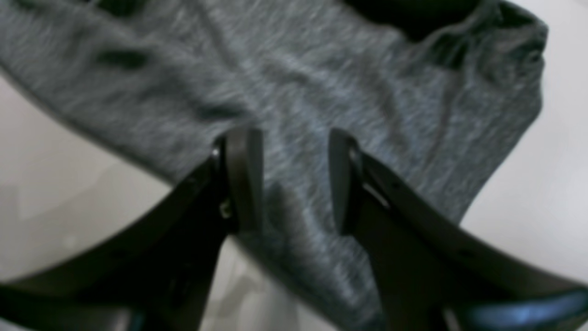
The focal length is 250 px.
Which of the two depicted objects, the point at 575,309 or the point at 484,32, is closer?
the point at 575,309

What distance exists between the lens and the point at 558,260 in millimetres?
130

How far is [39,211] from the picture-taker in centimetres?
14.2

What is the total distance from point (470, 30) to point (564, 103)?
69 mm

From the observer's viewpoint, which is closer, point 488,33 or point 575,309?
point 575,309

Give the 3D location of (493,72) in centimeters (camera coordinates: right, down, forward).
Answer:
(11.4, -5.3, 14.3)

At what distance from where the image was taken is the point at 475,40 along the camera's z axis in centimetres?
14.5

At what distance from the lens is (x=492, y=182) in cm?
13.8

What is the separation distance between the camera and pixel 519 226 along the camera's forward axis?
133 mm

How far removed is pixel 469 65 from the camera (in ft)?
0.475

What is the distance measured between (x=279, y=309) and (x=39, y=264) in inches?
5.33

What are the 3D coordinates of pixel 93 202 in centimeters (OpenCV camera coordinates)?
(-11.4, 2.1, 14.2)

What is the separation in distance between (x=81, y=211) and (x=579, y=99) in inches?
11.59

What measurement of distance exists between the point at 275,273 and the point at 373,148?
85 millimetres

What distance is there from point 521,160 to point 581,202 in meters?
0.039

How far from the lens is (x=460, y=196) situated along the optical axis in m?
0.134

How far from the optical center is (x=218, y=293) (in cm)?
13.4

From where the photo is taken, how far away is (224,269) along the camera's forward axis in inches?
5.32

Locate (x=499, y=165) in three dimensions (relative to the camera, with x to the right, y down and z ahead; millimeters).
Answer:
(114, 0, 139)

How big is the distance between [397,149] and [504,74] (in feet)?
0.255
